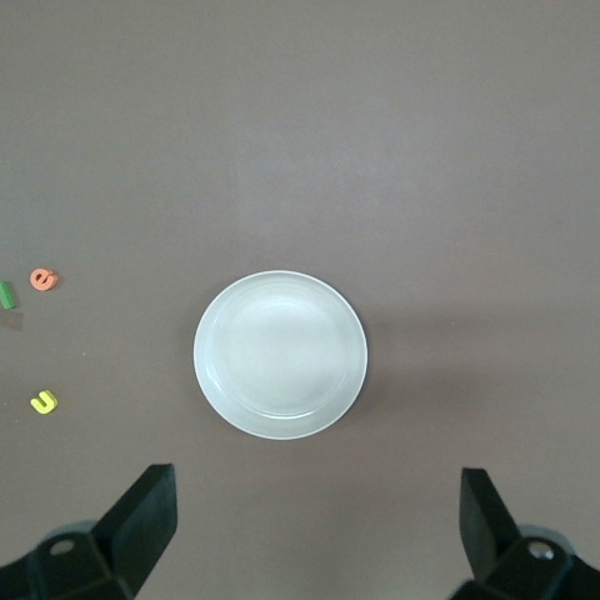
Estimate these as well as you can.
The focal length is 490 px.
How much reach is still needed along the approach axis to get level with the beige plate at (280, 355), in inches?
Roughly 16.0 inches ahead of the tips.

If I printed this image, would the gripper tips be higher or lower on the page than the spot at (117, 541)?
In the image, the gripper tips appear higher than the spot at (117, 541).

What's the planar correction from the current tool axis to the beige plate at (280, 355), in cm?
The sideways and vertical offset from the gripper's axis to the beige plate at (280, 355) is 7.2 centimetres left and 5.1 centimetres down.

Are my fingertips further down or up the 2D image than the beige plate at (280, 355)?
In the 2D image, the fingertips appear further down.

